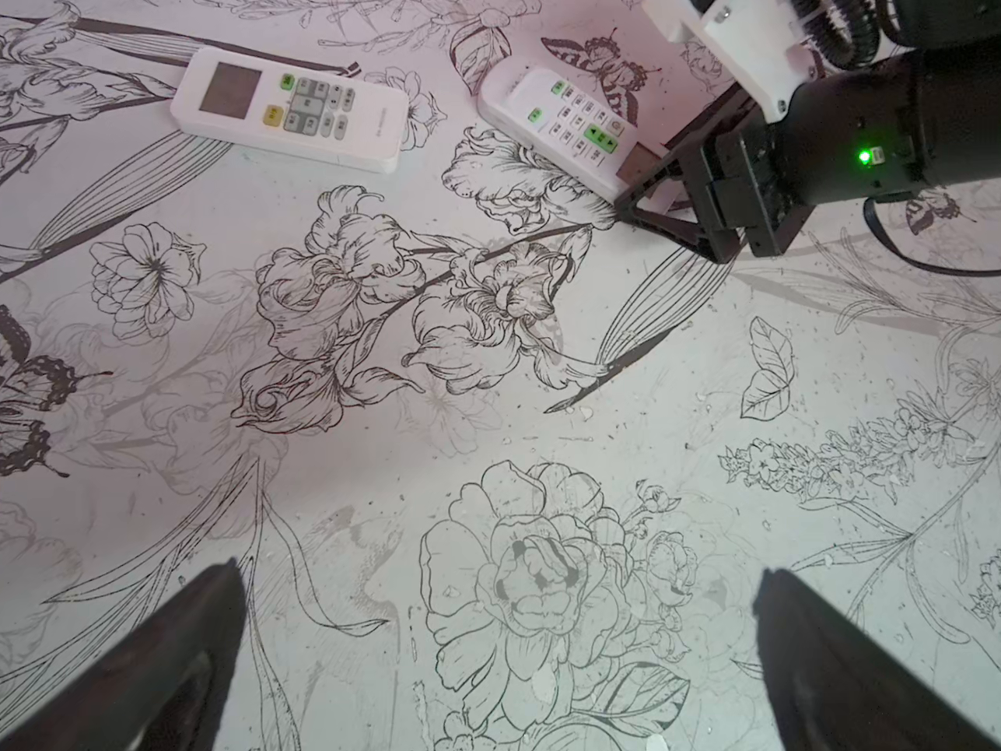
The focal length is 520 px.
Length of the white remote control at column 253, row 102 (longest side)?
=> 13.1 centimeters
